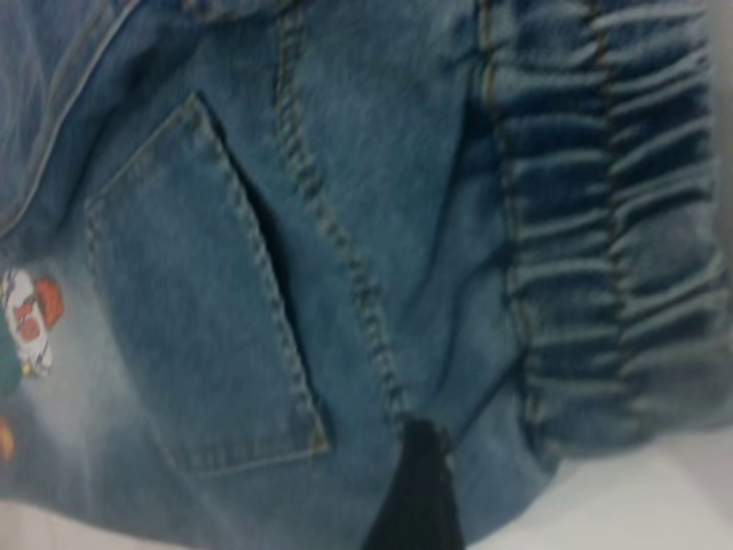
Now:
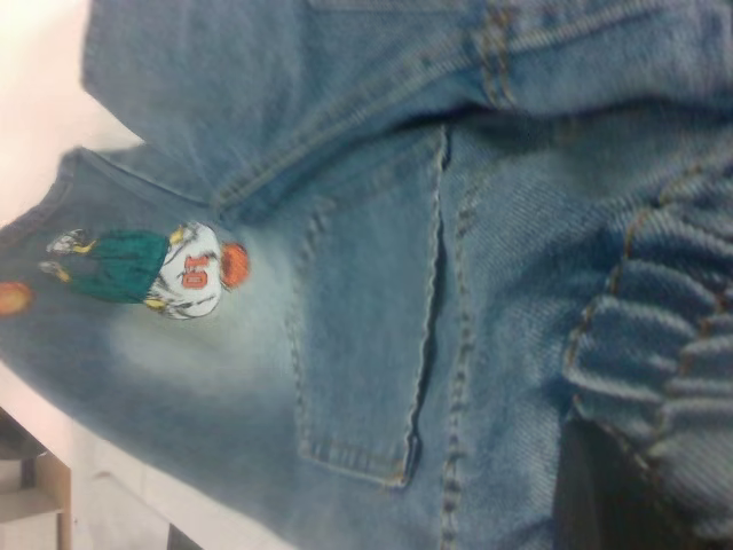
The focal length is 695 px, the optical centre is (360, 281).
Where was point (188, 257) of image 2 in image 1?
[14, 308]
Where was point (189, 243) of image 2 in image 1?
[10, 294]
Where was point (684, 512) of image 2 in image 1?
on the gripper
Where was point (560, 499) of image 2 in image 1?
on the gripper
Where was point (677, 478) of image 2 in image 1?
on the gripper
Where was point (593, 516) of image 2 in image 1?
on the gripper
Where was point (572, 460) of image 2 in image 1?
on the gripper
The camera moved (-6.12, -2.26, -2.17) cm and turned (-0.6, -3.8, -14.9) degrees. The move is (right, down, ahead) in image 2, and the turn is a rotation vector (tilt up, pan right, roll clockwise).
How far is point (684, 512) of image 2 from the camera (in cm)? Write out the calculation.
Match in image 1: it moves with the camera, so can't triangulate
Depth by eye ~ 11.7 cm
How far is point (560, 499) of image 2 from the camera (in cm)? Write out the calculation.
Match in image 1: it moves with the camera, so can't triangulate
Depth by eye ~ 12.3 cm
